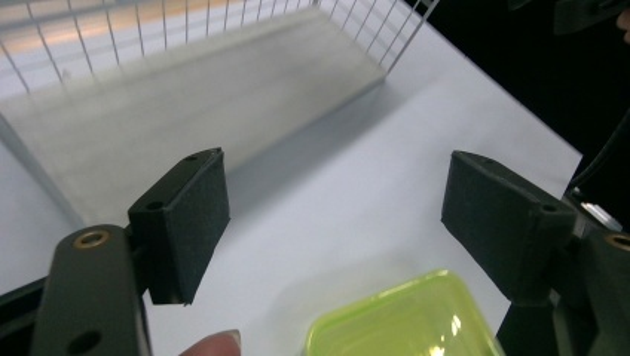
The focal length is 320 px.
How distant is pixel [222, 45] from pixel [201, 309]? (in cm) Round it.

Around 28 centimeters.

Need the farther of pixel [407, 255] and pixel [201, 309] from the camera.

Pixel [407, 255].

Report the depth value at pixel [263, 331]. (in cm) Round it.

Around 25 centimeters.

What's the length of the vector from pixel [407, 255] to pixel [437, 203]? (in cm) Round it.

Around 9 centimeters.

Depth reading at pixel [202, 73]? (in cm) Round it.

Around 34 centimeters.

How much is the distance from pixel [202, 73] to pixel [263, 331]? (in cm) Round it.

Around 26 centimeters.

